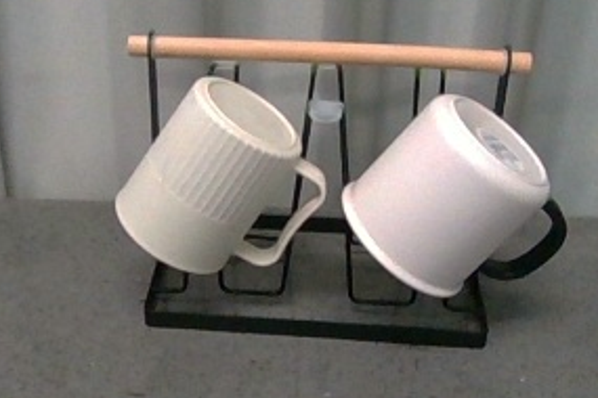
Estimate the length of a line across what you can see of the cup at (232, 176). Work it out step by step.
Actual size ~ 11.4 cm
Endpoints: (168, 262), (280, 113)
Size in pixels = sqrt((280 - 168)**2 + (262 - 113)**2) = 186 px
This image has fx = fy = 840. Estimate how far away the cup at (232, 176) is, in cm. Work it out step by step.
Depth = focal length * actual size / size in pixels = 840 * 11.4 / 186 = 51.5 cm
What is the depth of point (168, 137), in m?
0.493
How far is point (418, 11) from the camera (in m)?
0.635
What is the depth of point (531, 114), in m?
0.684
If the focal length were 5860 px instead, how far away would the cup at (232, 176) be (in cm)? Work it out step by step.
Depth = focal length * actual size / size in pixels = 5860 * 11.4 / 186 = 359.2 cm
